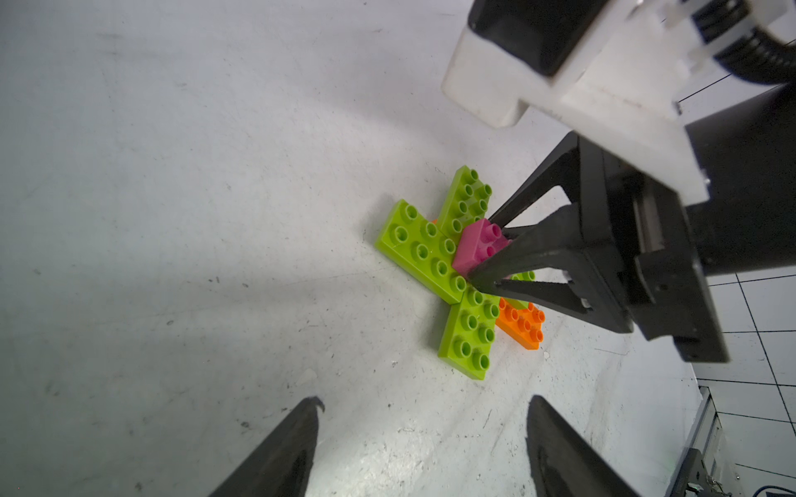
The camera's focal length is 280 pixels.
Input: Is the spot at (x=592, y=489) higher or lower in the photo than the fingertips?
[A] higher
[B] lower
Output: [B]
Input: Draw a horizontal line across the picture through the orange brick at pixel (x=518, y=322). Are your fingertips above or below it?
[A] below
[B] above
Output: [A]
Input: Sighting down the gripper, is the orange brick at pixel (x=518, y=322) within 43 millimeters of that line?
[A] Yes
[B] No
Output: [B]
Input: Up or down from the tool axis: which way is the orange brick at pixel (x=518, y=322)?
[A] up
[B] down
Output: [B]
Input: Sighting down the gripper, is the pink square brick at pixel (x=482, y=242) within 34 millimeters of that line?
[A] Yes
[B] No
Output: [B]
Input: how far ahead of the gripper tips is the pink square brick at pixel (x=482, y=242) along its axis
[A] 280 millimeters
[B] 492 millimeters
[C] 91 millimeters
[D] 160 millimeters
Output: [C]
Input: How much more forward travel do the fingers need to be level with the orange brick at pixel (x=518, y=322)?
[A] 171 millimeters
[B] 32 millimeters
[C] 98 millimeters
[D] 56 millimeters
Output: [C]
